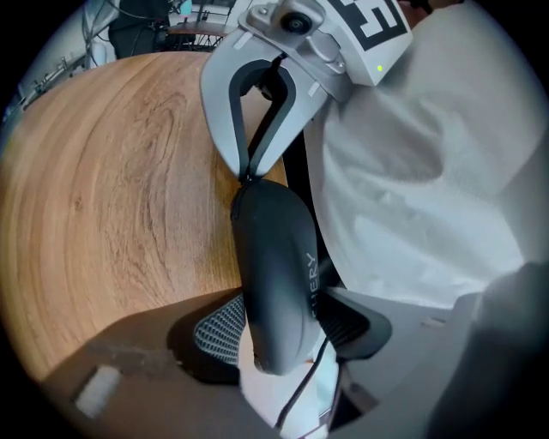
[request] distance from camera to point x=275, y=192 in centimetres?
[reply] 9.9cm
[request] Does the camera see point x=230, y=123 from a shorter distance than point x=223, y=174?
[reply] yes
[request] At what distance from the camera does point x=268, y=132 appear in centimetres?
[reply] 8.4cm
[request] Report the point-to-point distance between point x=200, y=291 and point x=270, y=193. Measure in centimetres.
[reply] 10.8cm
[request] What depth does the camera see point x=302, y=122 at in centimetres?
[reply] 8.9cm
[request] Measure how far point x=223, y=174 and point x=268, y=132 are from each other. Measure in centimetres.
[reply] 7.3cm
[request] Find the distance between point x=230, y=123 and point x=302, y=122. Measure in centimetres.
[reply] 5.6cm
